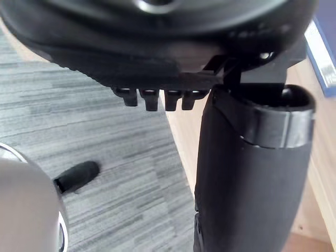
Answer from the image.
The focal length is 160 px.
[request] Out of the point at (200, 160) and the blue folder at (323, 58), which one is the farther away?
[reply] The blue folder at (323, 58) is further away.
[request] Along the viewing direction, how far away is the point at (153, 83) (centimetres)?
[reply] About 8 centimetres from the camera.
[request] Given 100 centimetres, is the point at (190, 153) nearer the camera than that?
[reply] Yes.
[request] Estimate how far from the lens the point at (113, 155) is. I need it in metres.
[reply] 0.57 metres.
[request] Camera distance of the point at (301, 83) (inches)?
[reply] Depth: 11 inches.
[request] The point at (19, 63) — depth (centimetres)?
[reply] 51 centimetres, roughly.
